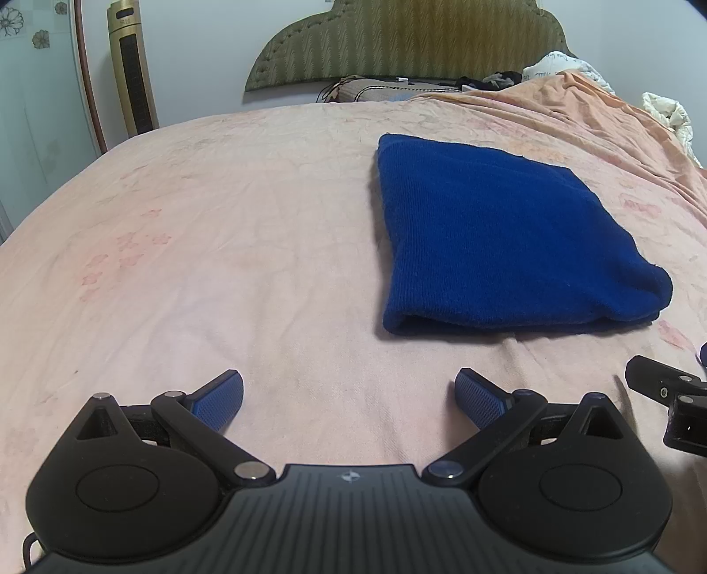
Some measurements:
Query: I need to know which of the surface at [246, 70] and the surface at [210, 183] is farther from the camera. Tell me briefly.
Result: The surface at [246, 70], it's more distant.
Query: how far is the bed @ [220, 220] from the surface at [370, 14] in real life
Tell me briefly.
Result: ~1.412 meters
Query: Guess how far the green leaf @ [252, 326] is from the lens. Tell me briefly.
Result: I don't see any green leaf in this image.
